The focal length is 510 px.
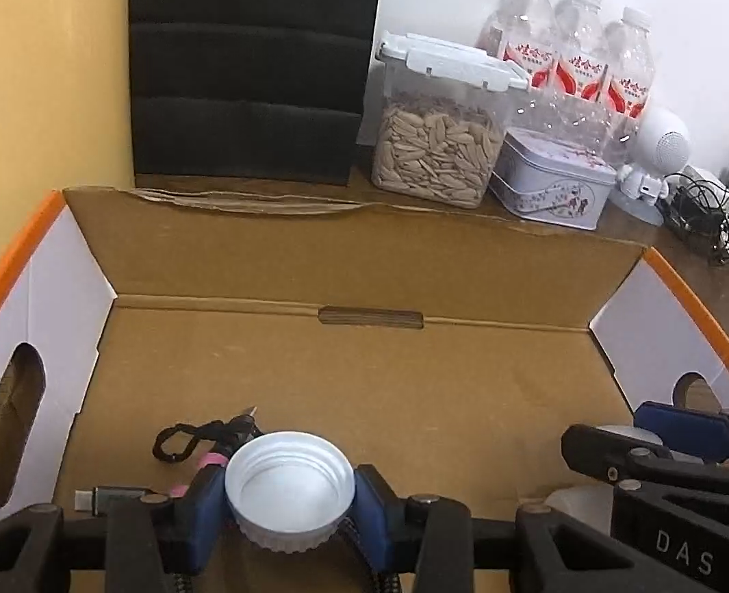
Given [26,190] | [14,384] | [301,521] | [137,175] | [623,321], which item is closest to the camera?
[301,521]

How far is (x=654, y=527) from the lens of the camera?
109 mm

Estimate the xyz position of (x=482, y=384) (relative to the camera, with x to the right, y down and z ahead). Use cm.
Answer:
(6.1, 4.4, 25.7)

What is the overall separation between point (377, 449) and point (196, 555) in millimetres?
126

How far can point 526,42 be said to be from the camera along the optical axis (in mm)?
433

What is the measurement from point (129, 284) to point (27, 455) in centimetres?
11.7

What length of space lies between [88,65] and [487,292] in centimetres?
25.9

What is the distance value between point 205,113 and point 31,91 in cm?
16.6

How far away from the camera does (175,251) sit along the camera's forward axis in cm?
23.7

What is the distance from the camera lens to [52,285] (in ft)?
0.607

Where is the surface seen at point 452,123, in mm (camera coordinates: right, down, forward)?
(72, -137, 385)

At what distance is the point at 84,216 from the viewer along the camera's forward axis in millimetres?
214

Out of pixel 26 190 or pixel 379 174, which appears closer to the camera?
pixel 26 190

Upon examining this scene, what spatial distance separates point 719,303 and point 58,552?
1.789 feet

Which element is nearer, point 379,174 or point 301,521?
point 301,521

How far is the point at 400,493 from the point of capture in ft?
0.648

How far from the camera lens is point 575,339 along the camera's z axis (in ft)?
0.994

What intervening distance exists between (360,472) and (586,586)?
8.1 cm

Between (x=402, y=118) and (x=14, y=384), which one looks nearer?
(x=14, y=384)

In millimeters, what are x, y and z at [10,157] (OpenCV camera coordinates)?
(-192, -84, 228)

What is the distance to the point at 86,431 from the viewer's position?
18.4 centimetres

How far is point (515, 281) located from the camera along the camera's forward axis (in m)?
0.280

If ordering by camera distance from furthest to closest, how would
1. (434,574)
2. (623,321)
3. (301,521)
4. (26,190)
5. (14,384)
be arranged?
(623,321) > (26,190) > (14,384) > (301,521) > (434,574)
